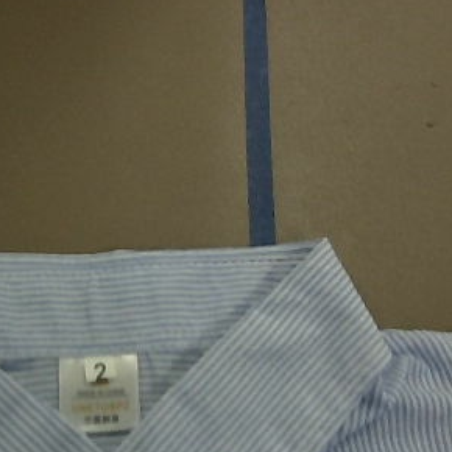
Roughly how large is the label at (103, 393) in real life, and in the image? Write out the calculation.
Real size ~ 2.5 cm
Edge pixels: (59, 396), (137, 392)
Size in the image = sqrt((137 - 59)**2 + (396 - 392)**2) = 78 px
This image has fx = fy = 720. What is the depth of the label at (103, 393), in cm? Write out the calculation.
Distance = focal length * real size / size in the image = 720 * 2.5 / 78 = 23.1 cm
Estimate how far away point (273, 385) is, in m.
0.23
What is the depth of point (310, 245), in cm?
25.9
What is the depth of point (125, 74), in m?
0.28
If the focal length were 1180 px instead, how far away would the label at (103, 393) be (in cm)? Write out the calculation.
Distance = focal length * real size / size in the image = 1180 * 2.5 / 78 = 37.8 cm
